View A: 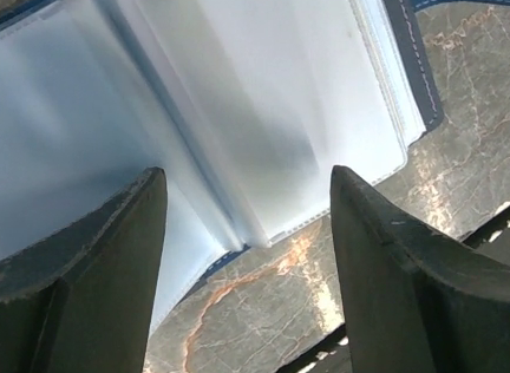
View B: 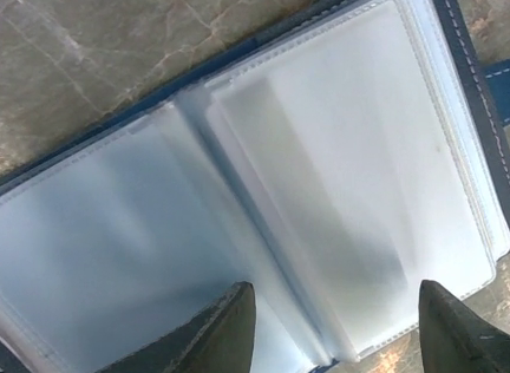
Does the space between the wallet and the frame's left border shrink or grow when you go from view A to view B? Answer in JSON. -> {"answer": "grow"}
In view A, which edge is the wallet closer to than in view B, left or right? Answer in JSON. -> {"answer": "left"}
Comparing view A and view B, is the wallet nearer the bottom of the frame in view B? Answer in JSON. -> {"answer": "yes"}
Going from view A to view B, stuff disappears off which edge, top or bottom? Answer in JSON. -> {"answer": "bottom"}
